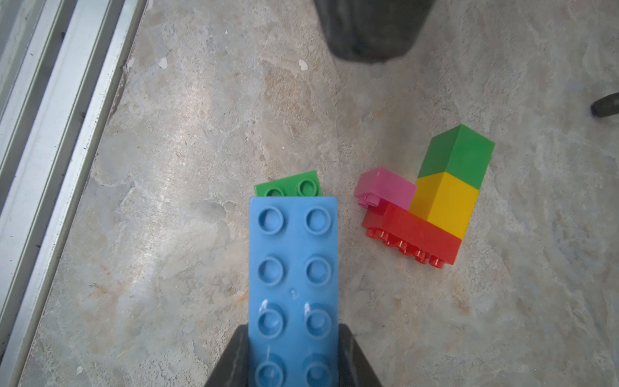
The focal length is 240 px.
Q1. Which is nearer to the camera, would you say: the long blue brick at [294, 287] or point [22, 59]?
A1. the long blue brick at [294, 287]

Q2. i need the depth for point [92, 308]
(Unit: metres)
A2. 0.156 metres

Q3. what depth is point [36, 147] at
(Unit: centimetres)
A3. 15.6 centimetres

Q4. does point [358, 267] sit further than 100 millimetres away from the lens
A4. yes

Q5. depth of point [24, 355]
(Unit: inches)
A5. 5.7 inches

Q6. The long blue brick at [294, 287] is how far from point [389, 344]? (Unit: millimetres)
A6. 167 millimetres

